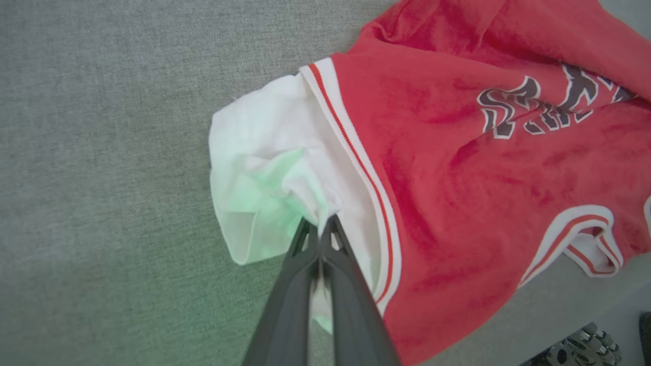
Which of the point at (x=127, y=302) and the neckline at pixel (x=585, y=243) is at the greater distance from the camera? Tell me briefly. The neckline at pixel (x=585, y=243) is farther.
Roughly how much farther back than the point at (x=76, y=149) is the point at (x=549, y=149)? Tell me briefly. It's 6.4 cm deeper.
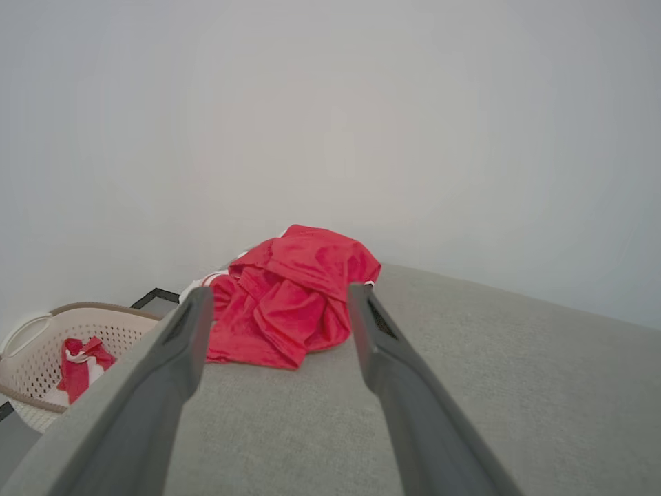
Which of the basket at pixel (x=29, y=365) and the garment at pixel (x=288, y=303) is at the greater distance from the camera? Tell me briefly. The basket is farther.
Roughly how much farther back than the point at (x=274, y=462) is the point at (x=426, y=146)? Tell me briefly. It's 34.8 cm deeper.
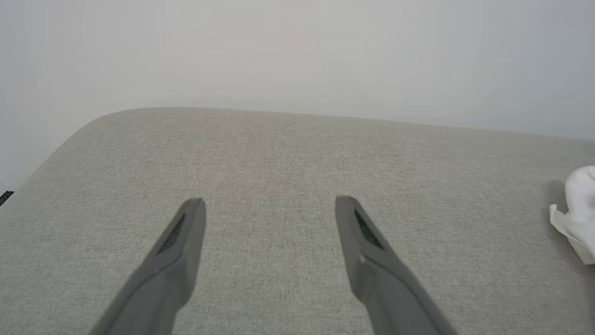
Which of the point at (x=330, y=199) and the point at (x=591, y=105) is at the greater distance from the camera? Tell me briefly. The point at (x=591, y=105) is farther.
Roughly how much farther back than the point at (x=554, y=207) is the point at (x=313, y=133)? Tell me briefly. It's 8.7 cm deeper.
